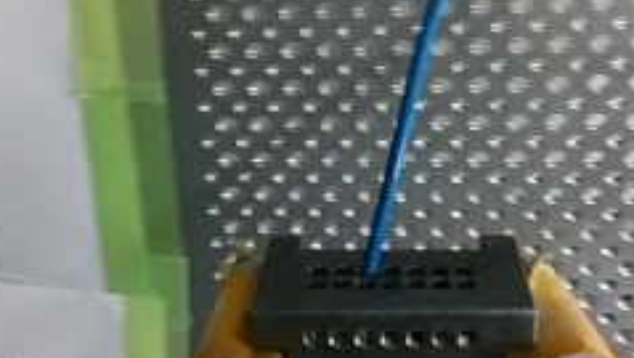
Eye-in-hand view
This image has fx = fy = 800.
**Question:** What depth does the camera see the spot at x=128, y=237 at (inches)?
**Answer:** around 18.9 inches

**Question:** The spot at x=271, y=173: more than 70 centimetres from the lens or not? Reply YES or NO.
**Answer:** NO

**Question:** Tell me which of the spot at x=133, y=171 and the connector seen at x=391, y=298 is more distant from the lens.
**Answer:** the spot at x=133, y=171

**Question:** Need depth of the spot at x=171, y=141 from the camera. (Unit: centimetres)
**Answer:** around 45.8 centimetres

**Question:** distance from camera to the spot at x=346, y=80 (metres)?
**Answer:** around 0.426 metres

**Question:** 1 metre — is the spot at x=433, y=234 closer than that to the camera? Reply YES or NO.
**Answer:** YES

